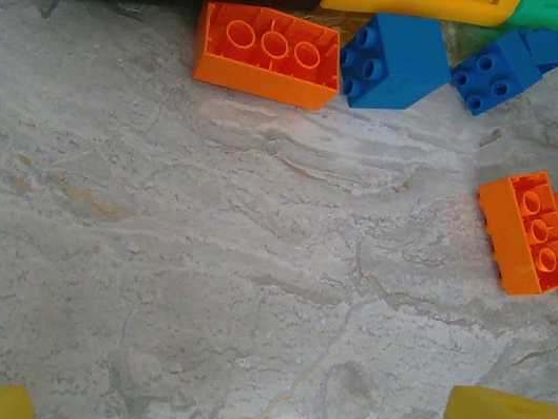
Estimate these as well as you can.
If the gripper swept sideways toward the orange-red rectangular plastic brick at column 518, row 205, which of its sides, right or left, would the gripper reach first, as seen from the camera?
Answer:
left
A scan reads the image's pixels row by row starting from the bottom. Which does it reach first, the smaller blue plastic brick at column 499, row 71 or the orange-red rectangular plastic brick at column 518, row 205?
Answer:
the orange-red rectangular plastic brick
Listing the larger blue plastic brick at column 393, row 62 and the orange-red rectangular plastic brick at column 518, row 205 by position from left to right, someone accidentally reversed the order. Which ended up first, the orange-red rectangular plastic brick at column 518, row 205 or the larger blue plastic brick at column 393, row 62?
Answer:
the orange-red rectangular plastic brick
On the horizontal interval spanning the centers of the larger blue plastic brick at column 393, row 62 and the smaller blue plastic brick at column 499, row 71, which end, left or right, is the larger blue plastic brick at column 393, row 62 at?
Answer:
left
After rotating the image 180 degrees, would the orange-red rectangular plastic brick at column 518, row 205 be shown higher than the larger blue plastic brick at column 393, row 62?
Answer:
yes
